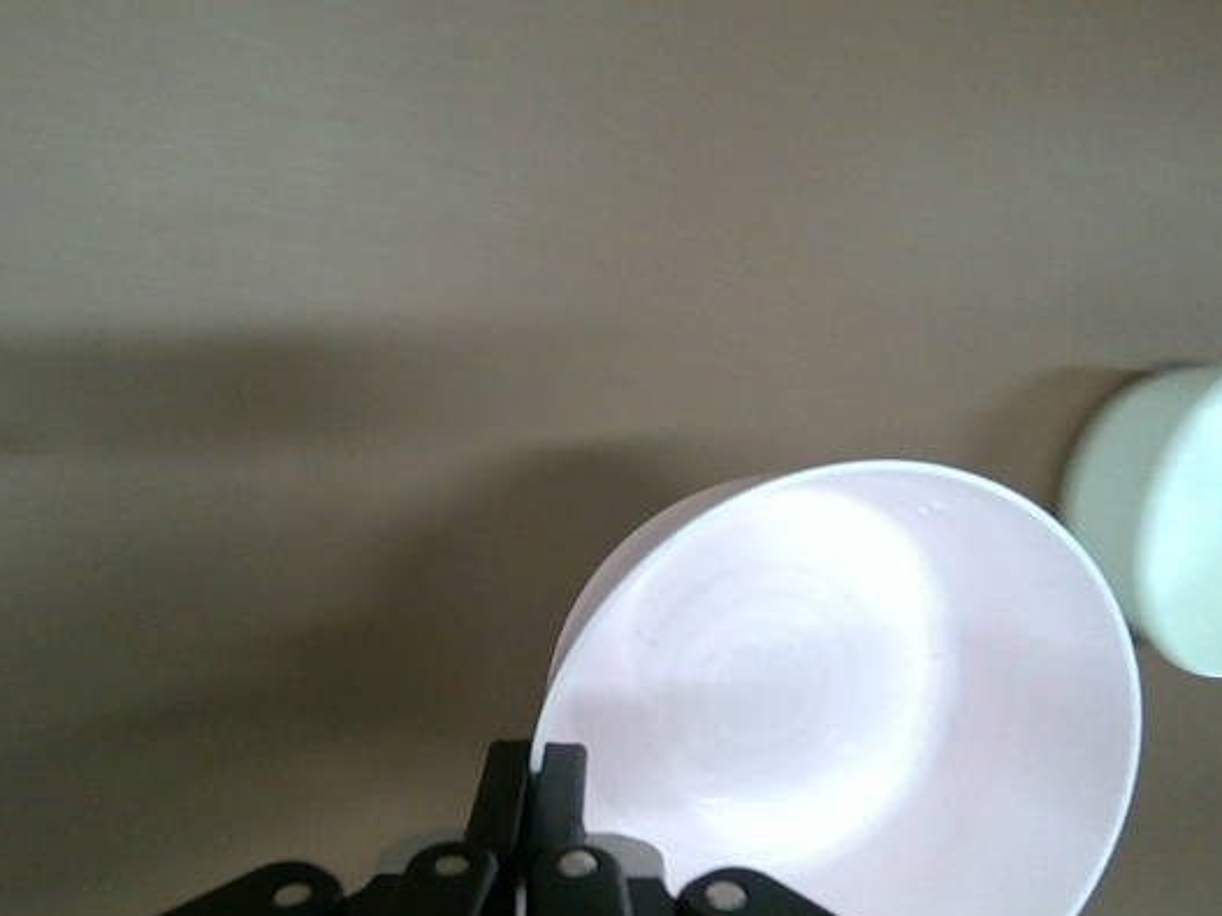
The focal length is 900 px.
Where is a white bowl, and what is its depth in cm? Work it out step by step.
Location: (1209, 511)
Edges: (1191, 367), (1191, 673)
Apparent span = 673 − 367 = 306 px
Real span ≈ 11.8 cm
Depth = focal length × real span / apparent span = 900 × 11.8 / 306 = 34.7 cm
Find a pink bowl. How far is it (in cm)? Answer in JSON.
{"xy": [866, 722], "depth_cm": 20.3}
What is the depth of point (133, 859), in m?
0.248
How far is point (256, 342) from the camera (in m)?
0.235
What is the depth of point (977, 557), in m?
0.184
